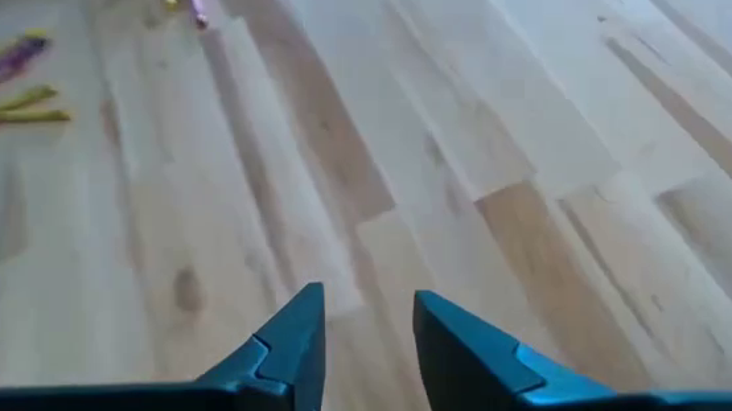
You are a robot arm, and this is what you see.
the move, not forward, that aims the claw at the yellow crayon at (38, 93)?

11.4 in left, 1.5 in up

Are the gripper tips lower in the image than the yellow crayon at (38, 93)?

yes

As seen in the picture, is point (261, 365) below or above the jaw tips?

below

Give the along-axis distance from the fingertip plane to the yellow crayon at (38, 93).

approximately 12.4 in

